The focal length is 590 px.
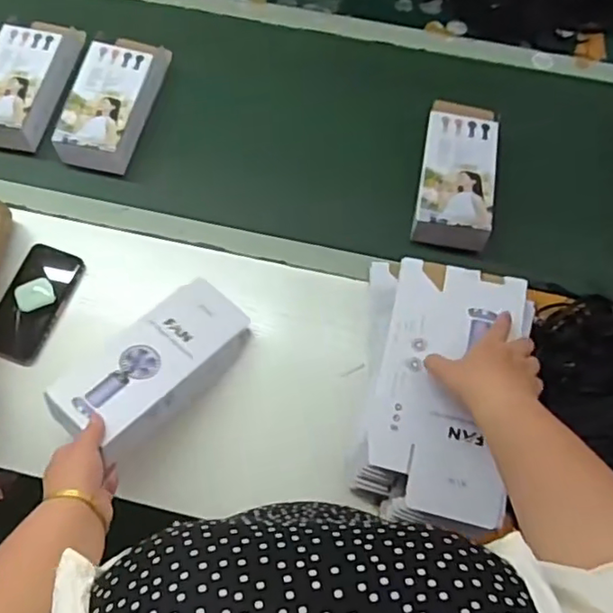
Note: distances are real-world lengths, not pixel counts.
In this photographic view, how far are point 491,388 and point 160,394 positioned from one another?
1.122 ft

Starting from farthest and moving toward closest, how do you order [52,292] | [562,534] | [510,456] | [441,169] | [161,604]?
[441,169] > [52,292] > [510,456] > [562,534] > [161,604]

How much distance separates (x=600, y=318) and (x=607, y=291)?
0.079m

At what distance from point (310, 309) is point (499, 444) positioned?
0.348 metres

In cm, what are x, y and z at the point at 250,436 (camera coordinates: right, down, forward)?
(-7.9, 17.9, 79.8)

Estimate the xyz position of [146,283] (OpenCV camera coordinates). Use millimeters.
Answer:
(-226, -31, 811)

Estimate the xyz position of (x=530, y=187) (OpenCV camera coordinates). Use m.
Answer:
(0.295, -0.158, 0.839)

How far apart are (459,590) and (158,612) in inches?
6.09

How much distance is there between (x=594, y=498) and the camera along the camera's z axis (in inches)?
19.16

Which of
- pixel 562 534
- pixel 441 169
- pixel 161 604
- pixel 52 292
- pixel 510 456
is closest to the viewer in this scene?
pixel 161 604

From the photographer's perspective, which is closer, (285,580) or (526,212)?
(285,580)

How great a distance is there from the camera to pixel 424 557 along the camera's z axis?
1.075 feet

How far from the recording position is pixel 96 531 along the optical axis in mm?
503

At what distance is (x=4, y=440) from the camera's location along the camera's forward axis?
2.288ft

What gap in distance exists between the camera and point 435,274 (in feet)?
2.390

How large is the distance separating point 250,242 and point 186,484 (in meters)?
0.345

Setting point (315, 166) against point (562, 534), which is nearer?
point (562, 534)

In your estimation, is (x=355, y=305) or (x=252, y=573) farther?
(x=355, y=305)

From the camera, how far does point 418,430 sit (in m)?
0.652

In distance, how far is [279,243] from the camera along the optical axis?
841 mm

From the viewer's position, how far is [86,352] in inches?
30.08

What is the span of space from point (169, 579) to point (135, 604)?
0.070ft

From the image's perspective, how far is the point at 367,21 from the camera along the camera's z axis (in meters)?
0.970
